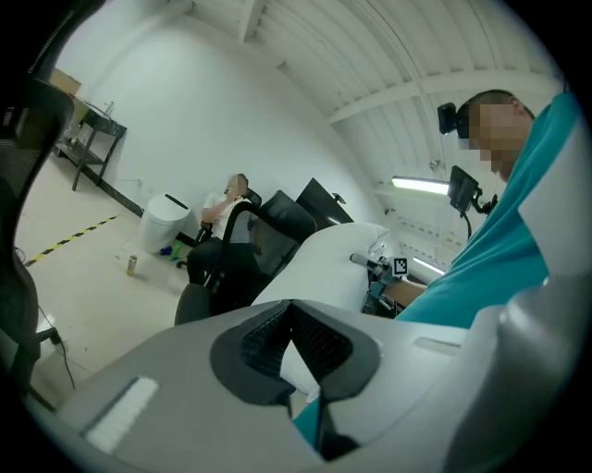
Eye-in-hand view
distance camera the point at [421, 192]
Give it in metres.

It's roughly 1.857 metres from the lens.

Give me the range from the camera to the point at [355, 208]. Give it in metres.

Approximately 2.593 metres.

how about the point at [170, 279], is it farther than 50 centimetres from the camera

yes

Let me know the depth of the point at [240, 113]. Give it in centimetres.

Around 133.9 centimetres.

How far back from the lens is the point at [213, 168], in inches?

Somewhere near 57.4 inches.

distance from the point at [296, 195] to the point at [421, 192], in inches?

Looks like 85.5 inches.

